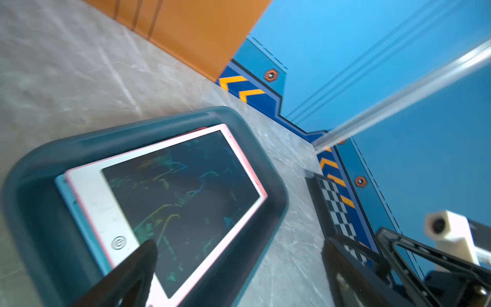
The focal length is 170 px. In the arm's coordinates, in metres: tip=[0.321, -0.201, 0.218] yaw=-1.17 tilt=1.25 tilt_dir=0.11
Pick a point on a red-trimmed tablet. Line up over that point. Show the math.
Red-trimmed tablet: at (179, 192)
Spot straight below the gripper: (134, 275)
Error right in the image ~ 0.022 m
Error up in the image ~ 0.099 m
Image right, in the arm's axes = (cos(yaw), sin(yaw)) = (cos(-1.17), sin(-1.17)) = (0.390, -0.921)
Image up, in the arm's axes = (-sin(yaw), cos(yaw)) = (0.921, 0.390)
Move = error right * image right + error up * image up = 0.022 * (0.390, -0.921) + 0.099 * (0.921, 0.390) = (0.100, 0.018) m
Target = tip + move = (0.321, -0.201) + (0.100, 0.018) = (0.421, -0.183) m
Distance to move = sqrt(0.100**2 + 0.018**2) = 0.102 m
Lined up before moving (within 0.02 m)? 0.102 >= 0.02, so no
